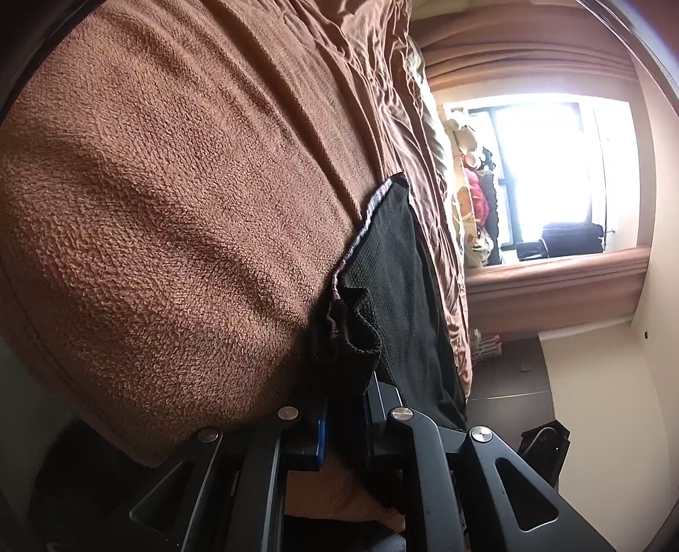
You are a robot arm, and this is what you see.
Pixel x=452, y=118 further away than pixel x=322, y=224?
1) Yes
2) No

1

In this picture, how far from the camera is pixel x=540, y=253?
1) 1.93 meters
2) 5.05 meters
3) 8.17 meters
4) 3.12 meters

1

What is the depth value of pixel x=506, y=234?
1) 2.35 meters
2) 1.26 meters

1

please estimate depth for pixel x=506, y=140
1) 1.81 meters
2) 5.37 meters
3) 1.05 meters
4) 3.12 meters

1

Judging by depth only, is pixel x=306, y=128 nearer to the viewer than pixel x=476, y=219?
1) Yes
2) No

1

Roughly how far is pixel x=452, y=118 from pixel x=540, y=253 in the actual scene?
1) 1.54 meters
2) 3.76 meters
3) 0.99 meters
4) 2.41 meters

1

